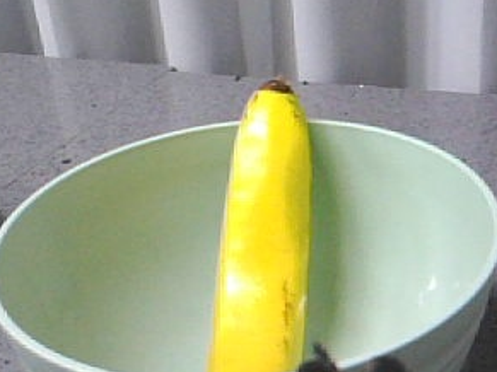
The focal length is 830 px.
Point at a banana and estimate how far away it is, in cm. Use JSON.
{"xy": [258, 331], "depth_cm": 34.0}
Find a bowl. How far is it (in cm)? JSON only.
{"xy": [99, 268], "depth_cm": 37.1}
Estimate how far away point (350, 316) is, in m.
0.396
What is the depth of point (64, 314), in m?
0.340
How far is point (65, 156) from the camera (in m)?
0.621
